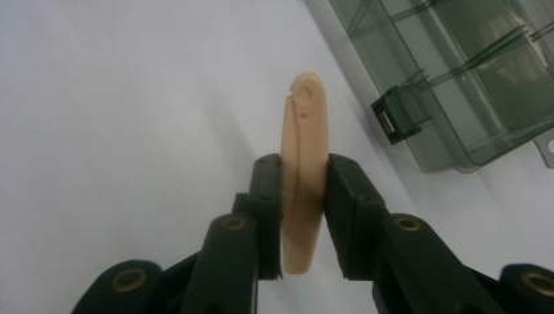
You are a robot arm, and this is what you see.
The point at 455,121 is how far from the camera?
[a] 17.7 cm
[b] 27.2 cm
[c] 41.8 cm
a
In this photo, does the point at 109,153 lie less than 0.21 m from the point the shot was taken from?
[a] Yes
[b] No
a
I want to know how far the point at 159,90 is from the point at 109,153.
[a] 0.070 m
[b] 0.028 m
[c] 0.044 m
c
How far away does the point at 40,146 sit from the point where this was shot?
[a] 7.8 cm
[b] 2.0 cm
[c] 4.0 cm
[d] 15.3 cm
d
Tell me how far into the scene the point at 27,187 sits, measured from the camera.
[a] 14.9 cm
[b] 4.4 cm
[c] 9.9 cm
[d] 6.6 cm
a
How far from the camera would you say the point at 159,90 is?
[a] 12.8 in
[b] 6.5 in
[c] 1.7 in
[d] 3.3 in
b
